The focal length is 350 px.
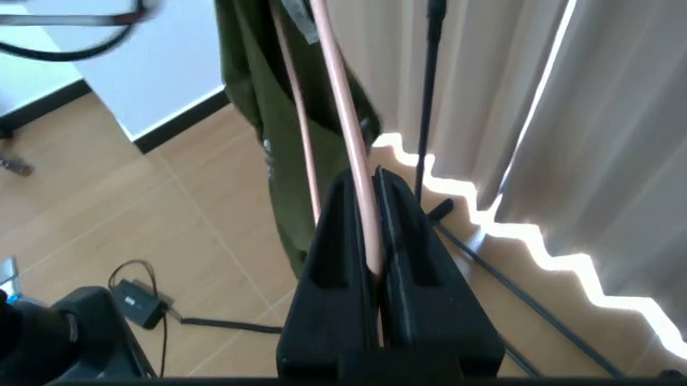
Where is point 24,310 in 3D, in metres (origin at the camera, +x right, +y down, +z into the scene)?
(-0.351, 0.127, 0.375)

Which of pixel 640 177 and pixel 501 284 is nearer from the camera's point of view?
pixel 640 177

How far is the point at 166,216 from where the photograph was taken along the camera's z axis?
1.405 metres

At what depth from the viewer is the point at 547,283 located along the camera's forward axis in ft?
3.358

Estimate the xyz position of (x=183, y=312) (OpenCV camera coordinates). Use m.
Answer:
(-0.543, 0.397, 1.163)

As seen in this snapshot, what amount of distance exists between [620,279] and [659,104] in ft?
1.830

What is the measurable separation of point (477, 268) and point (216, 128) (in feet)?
4.174

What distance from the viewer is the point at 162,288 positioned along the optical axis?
1224 mm

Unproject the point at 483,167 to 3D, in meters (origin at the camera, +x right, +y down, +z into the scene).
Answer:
(0.437, -0.083, 1.106)

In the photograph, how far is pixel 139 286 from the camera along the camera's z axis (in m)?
1.230

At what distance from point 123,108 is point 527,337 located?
178.3cm

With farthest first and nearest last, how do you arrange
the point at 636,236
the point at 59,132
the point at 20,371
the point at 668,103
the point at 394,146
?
the point at 59,132 > the point at 394,146 > the point at 636,236 > the point at 668,103 > the point at 20,371

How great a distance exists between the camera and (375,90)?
1.246 metres

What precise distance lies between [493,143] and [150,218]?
130.5cm

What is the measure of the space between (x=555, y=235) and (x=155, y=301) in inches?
51.06

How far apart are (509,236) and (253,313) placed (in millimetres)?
856

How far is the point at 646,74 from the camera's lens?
2.043 feet

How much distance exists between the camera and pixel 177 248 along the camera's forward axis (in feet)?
4.297

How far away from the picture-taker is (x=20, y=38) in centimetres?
163.2

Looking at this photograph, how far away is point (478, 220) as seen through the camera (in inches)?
46.29

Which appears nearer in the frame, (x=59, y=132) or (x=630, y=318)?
(x=630, y=318)

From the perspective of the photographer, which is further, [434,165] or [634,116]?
[434,165]

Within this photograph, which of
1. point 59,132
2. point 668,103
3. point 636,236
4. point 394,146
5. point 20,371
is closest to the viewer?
point 20,371
